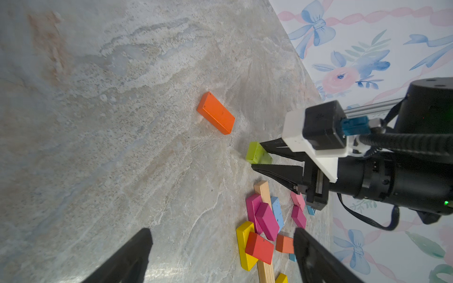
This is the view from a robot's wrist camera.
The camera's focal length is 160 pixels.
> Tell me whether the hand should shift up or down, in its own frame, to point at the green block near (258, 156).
down
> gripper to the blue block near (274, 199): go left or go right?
right
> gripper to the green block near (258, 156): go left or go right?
right
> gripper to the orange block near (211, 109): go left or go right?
left
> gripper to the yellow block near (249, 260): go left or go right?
right
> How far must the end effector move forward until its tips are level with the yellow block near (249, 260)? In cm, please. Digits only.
8.2
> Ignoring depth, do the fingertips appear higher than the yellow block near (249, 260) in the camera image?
yes
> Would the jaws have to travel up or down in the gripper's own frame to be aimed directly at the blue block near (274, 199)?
down
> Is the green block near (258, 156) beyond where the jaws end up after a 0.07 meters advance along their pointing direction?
yes
